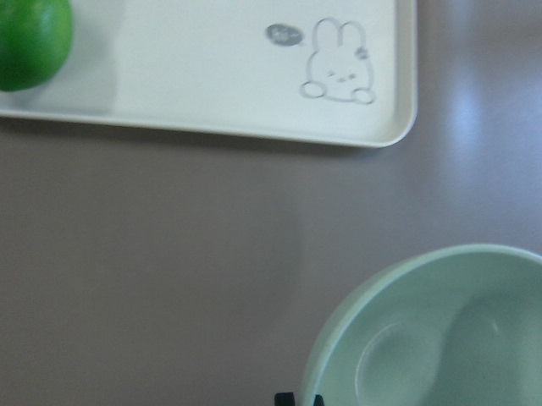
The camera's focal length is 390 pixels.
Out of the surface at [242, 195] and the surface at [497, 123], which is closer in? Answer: surface at [242, 195]
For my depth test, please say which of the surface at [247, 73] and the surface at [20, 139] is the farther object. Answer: surface at [247, 73]
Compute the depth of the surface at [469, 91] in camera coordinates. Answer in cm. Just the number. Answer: 33.6
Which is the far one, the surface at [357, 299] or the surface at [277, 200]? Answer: surface at [277, 200]
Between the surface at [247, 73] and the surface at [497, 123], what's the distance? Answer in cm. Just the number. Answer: 22.5
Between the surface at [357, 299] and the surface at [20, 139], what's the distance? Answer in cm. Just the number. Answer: 21.1
